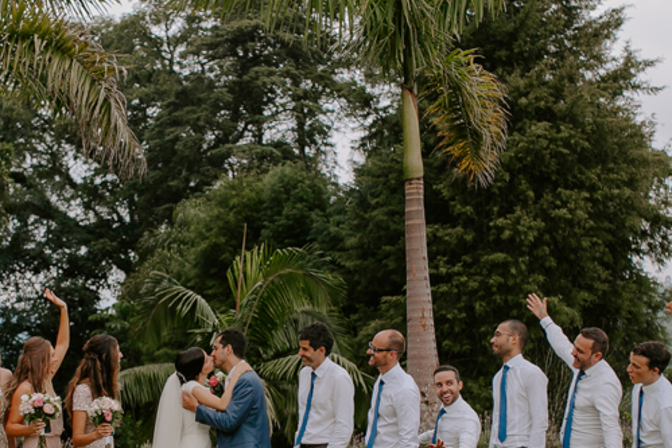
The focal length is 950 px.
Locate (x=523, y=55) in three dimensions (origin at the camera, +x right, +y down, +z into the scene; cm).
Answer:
(426, -384, 2319)

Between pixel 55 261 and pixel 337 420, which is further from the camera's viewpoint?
pixel 55 261

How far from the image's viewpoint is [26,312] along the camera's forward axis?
34.9 meters

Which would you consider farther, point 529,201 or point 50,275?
point 50,275

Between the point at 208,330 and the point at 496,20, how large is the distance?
11.7 meters

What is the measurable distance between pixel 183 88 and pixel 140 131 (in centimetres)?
241

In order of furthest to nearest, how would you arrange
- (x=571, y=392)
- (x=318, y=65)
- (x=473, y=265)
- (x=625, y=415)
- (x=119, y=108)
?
(x=318, y=65)
(x=473, y=265)
(x=625, y=415)
(x=119, y=108)
(x=571, y=392)

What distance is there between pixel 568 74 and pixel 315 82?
11.7 m

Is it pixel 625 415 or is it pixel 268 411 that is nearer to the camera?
pixel 268 411

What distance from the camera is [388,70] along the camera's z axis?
13459mm

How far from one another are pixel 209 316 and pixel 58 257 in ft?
74.0

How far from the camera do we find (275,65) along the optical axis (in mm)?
33110

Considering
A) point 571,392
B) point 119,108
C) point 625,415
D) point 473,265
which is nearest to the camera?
point 571,392

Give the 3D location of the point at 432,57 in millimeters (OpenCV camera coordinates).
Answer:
(1260, -2202, 13237)

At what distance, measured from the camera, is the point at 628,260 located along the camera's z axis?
23.5 m

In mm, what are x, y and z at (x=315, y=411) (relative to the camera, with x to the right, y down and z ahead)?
(-169, 1586, 8028)

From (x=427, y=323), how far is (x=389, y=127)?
12.2 m

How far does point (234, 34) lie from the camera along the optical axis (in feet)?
108

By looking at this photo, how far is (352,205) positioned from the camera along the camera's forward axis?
22.8 meters

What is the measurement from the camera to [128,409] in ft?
53.6

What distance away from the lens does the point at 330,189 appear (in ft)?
83.1

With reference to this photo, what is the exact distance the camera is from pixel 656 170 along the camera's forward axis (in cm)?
2304

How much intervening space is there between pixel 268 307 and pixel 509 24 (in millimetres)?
11727
